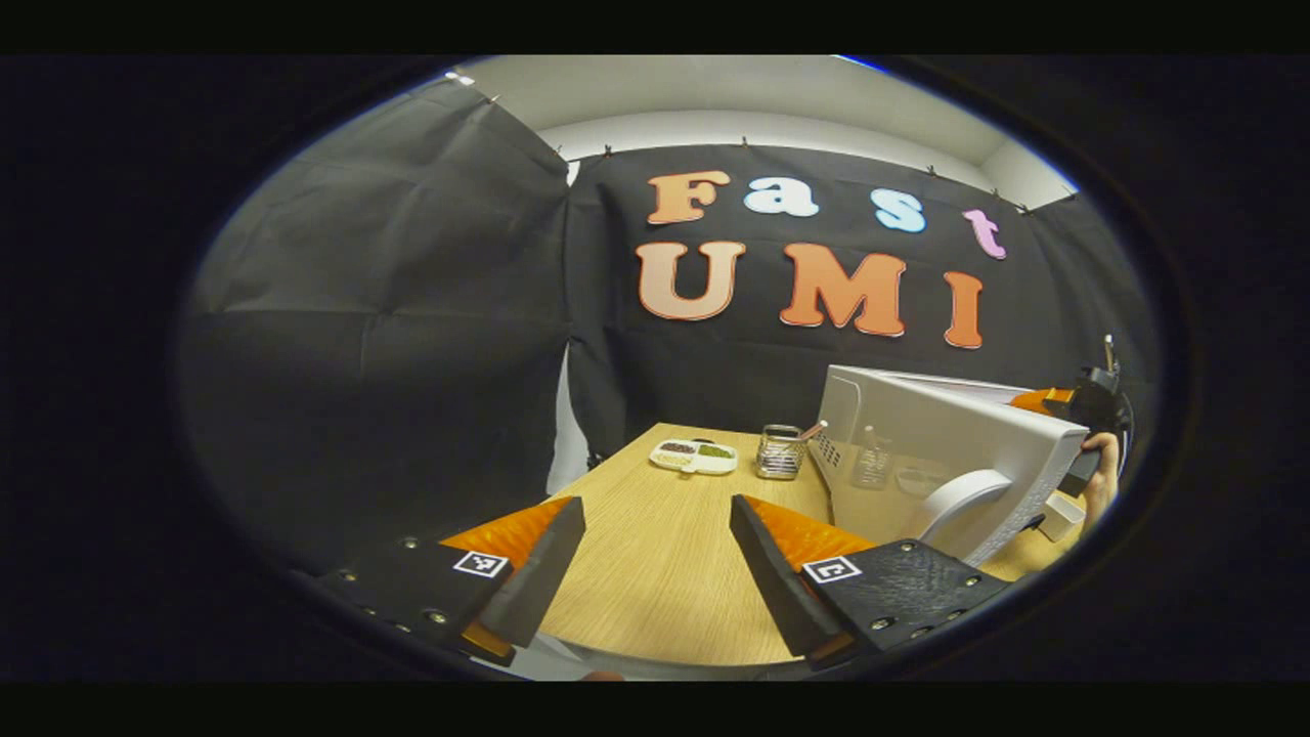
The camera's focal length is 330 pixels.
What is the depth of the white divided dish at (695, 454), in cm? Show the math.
Actual span ≈ 17.8 cm
Opposite edges: (649, 452), (737, 460)
Span in the image = √((737 − 649)² + (460 − 452)²) = 88 px
Depth = focal length × actual span ÷ span in the image = 330 × 17.8 ÷ 88 = 66.8 cm
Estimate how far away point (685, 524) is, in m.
0.388
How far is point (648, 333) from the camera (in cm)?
100.2
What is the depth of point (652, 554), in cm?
31.7
